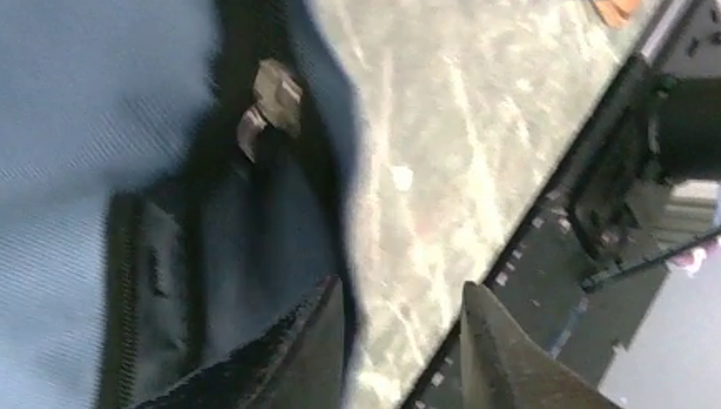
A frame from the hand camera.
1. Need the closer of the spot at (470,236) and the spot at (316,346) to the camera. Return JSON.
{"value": "spot at (316,346)"}
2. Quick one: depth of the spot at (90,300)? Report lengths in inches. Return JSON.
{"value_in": 8.2}
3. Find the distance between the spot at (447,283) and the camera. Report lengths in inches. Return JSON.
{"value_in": 13.3}
